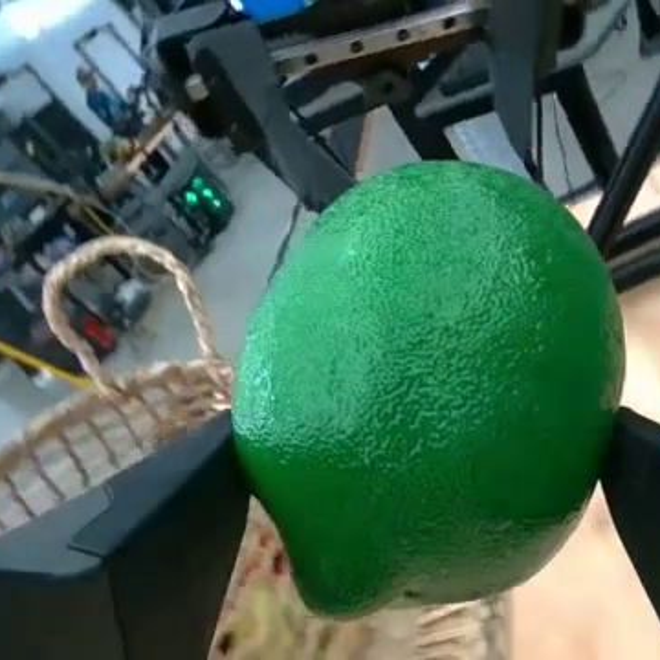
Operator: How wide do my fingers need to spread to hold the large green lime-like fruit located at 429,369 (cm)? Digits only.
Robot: 6.0
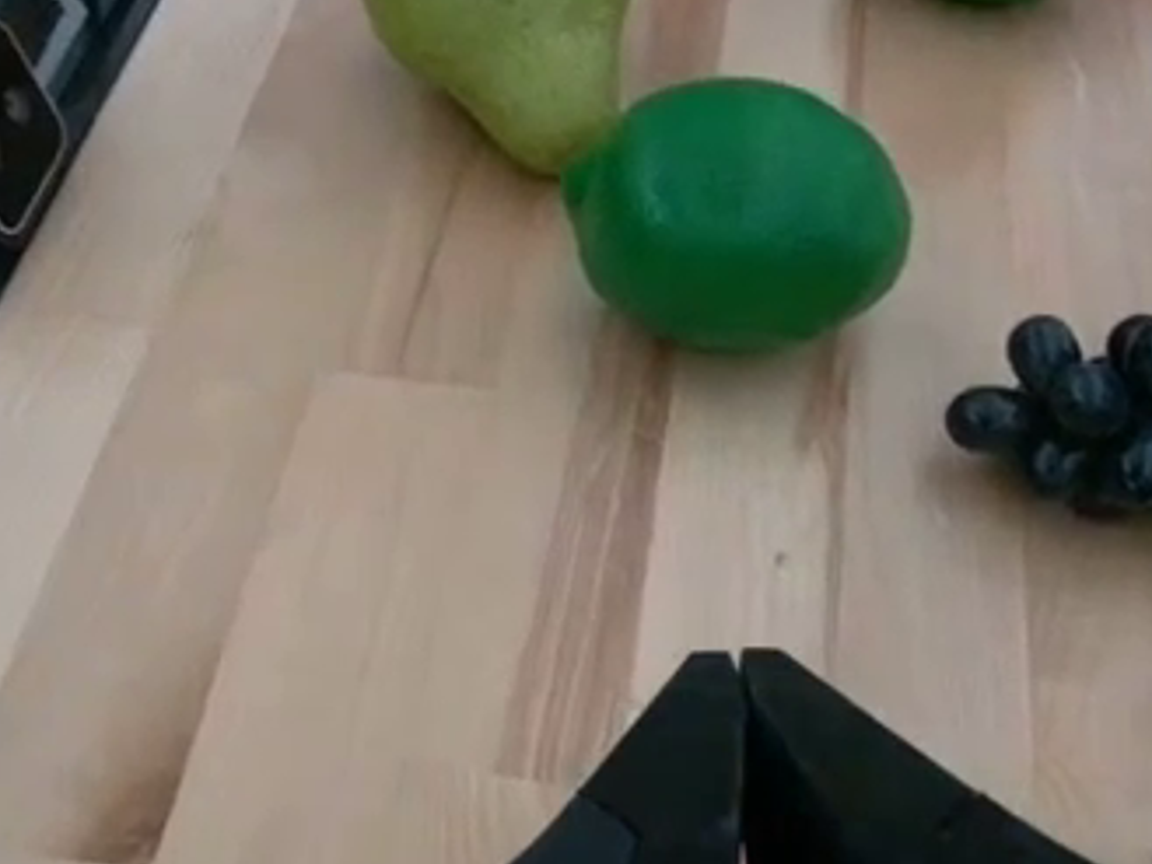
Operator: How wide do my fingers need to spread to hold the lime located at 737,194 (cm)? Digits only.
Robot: 7.8
